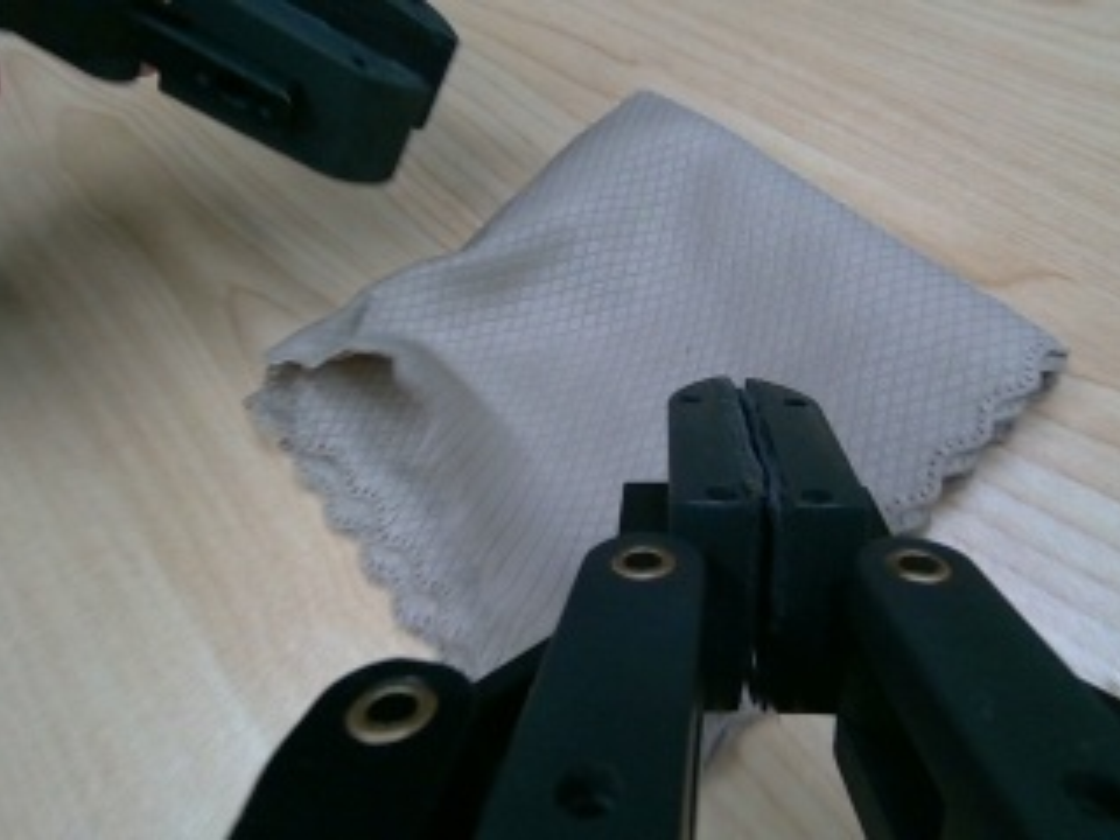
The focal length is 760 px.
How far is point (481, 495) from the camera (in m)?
0.149
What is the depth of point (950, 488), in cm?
14.1
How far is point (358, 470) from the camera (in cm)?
16.0
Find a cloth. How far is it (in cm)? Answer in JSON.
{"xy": [666, 271], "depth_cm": 17.3}
